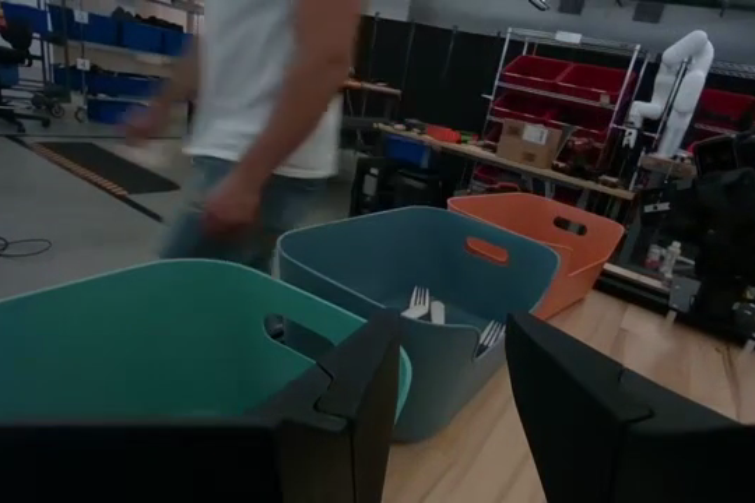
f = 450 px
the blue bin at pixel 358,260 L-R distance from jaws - Left by 3.0 inches
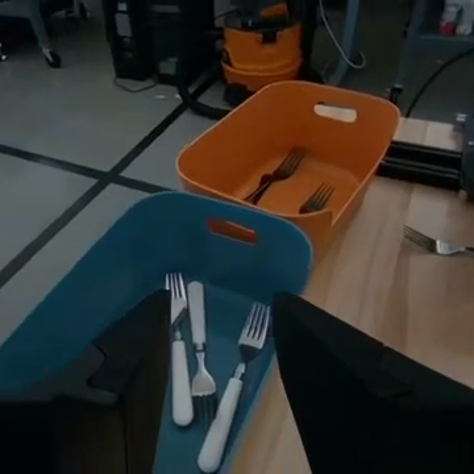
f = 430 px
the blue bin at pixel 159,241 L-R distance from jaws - Left by 1.8 inches
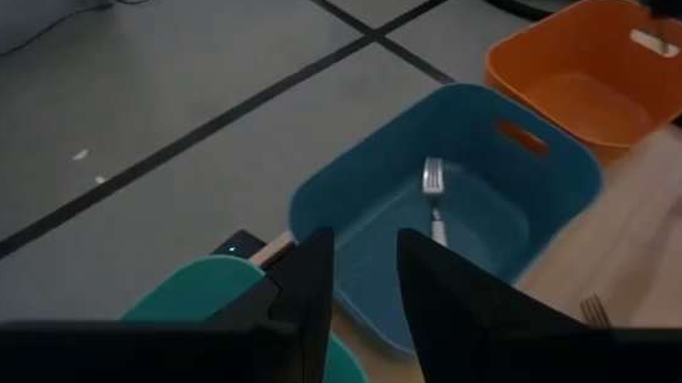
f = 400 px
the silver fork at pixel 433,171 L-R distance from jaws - Right by 4.4 inches
